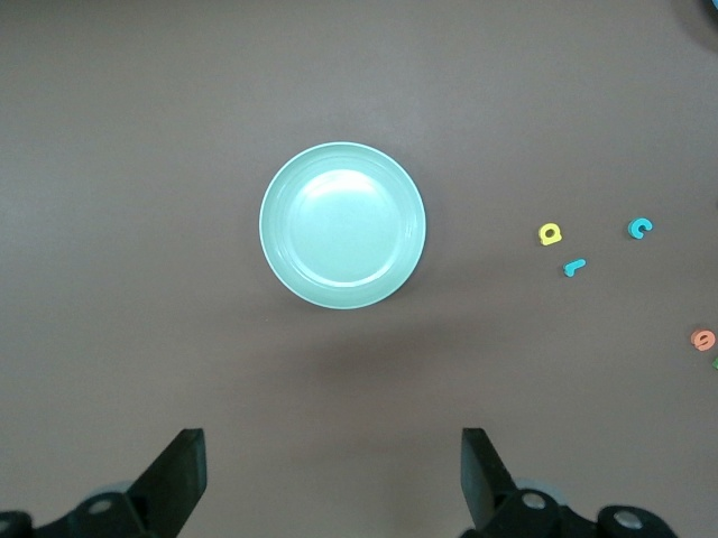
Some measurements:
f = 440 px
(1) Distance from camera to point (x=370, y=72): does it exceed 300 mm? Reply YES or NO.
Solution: YES
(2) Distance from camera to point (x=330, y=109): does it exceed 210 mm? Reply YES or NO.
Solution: YES
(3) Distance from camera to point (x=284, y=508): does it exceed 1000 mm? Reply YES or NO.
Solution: NO
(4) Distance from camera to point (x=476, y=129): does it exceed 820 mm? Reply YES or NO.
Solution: NO
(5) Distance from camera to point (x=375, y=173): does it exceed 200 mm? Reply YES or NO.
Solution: YES
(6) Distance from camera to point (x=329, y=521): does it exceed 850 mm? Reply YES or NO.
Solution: NO
